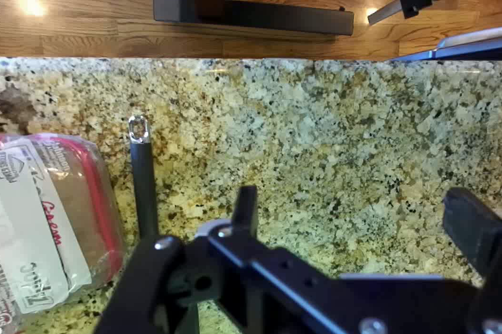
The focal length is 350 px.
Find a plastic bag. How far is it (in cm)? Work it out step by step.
Pixel: (52, 242)
Opposite edges: (52, 134), (52, 306)
Apparent size = 306 - 134 = 172 px
Physical size ~ 16.8 cm
Distance = focal length * physical size / apparent size = 350 * 16.8 / 172 = 34.2 cm
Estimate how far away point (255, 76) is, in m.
0.40
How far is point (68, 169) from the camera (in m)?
0.34
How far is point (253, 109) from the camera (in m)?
0.41
